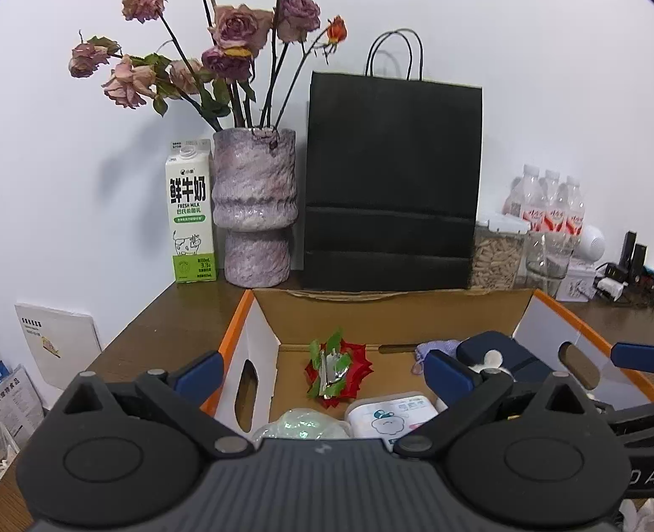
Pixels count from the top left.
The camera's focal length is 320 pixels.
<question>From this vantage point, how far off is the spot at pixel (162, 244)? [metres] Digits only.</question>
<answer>0.584</answer>
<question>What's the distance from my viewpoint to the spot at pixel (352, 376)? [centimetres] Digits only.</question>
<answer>24.5</answer>
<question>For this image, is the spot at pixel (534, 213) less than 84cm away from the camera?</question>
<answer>yes</answer>
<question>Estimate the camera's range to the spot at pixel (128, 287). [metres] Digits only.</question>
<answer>0.620</answer>
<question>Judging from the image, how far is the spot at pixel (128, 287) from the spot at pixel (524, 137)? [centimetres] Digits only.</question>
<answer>90.4</answer>
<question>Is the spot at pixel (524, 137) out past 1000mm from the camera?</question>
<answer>no</answer>
